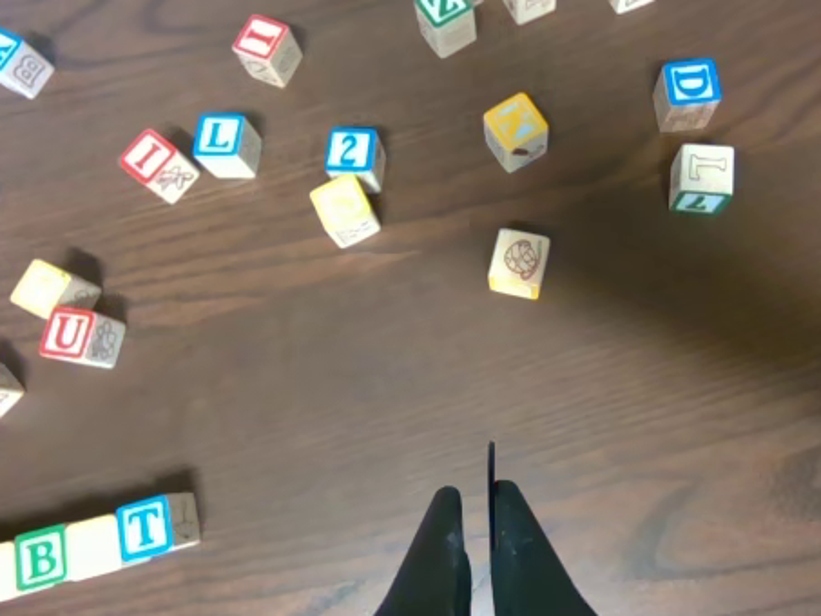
### is the yellow cube located at (343, 205) narrow enough for a gripper opening of 70 millimeters? Reply YES or NO.
YES

### In the photo, compared with the block located at (4, 55), is the yellow cube located at (343, 205) down or up?
down

### Is the block located at (4, 55) to the right of the yellow cube located at (343, 205) or to the left of it, in the image?
left

